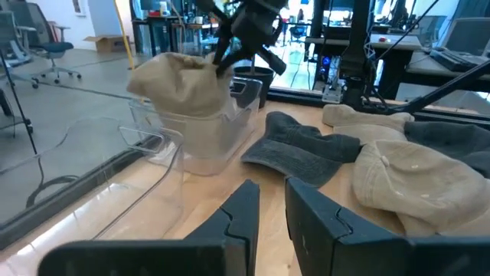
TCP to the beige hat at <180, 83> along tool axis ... 11.4 inches
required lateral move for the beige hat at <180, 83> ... Left
